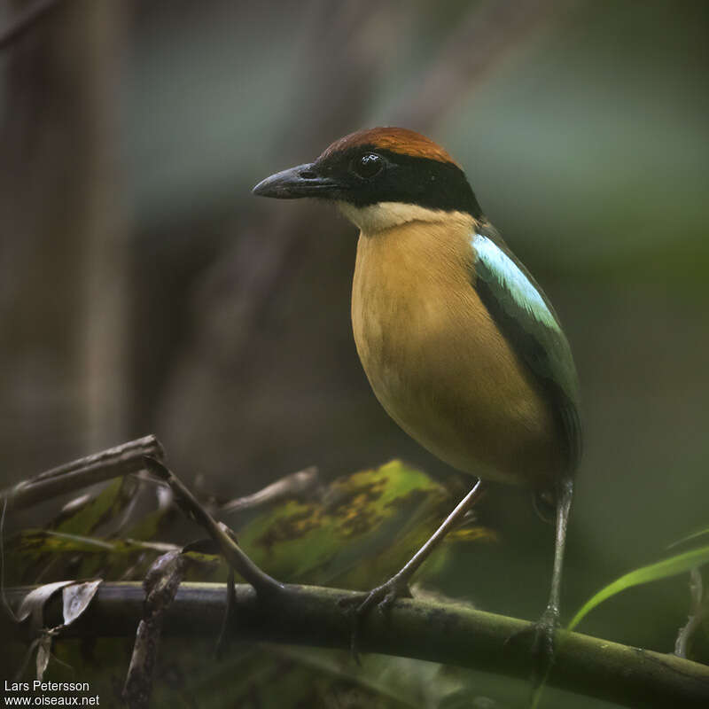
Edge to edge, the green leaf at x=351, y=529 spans 36 mm.
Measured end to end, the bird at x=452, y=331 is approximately 167 mm.
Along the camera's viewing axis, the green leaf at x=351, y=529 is 425 mm out.
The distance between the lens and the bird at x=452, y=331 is 395 mm.
